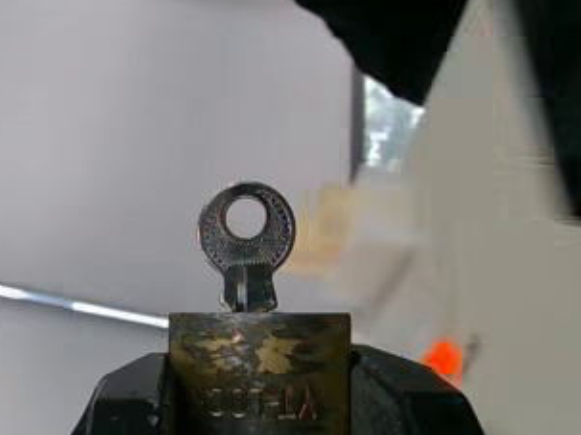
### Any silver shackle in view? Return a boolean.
False

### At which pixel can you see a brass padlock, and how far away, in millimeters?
[259, 407], 93mm

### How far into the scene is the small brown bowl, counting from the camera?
I can't see the small brown bowl here.

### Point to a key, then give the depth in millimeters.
[246, 236], 107mm

